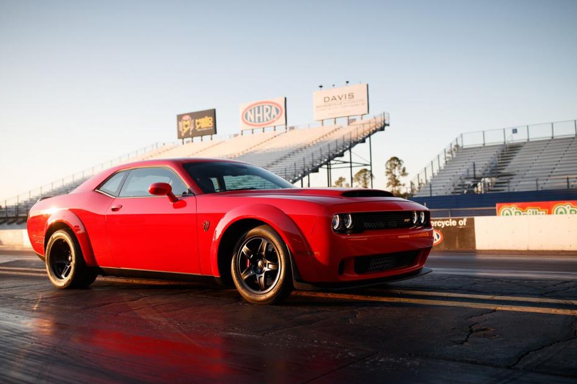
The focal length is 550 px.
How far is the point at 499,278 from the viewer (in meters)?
6.34

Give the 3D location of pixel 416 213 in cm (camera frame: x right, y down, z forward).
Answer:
(122, 20, 522)

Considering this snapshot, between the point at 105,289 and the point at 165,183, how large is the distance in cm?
194

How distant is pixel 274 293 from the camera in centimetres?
469

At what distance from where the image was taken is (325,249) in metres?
4.40

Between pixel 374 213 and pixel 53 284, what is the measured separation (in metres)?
4.35

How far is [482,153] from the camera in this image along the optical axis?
33.4m

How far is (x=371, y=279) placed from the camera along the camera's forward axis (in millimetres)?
4631

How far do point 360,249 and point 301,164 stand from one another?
37.3 metres

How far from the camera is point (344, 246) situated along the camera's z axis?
4.42 meters

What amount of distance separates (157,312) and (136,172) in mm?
1975

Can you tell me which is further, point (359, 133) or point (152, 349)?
point (359, 133)

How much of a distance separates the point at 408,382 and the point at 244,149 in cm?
4817

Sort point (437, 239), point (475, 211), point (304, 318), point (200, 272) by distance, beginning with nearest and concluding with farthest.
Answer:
point (304, 318), point (200, 272), point (437, 239), point (475, 211)

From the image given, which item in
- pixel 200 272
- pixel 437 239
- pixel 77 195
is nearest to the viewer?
pixel 200 272

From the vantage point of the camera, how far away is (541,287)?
5452 millimetres

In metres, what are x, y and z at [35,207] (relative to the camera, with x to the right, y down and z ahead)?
(-3.30, 0.21, 7.18)

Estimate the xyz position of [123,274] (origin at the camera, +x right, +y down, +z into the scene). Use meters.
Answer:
(-1.80, 0.90, 5.99)

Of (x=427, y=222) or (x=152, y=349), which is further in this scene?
(x=427, y=222)

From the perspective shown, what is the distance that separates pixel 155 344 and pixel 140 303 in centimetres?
181

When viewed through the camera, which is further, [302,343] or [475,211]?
[475,211]

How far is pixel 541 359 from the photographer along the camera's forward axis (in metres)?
2.94

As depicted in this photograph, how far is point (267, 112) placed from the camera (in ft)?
177
